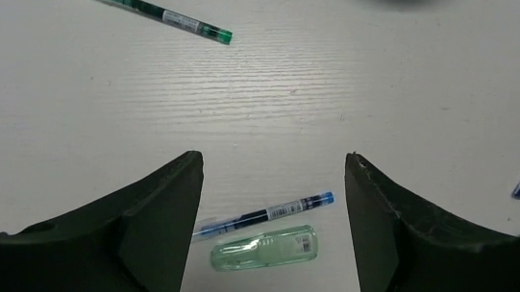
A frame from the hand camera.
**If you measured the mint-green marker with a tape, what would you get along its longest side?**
88mm

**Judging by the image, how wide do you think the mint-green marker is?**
26mm

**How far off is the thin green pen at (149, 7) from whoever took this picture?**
310mm

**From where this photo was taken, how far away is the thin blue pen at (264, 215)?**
307mm

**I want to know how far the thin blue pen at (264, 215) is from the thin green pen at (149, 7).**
196mm

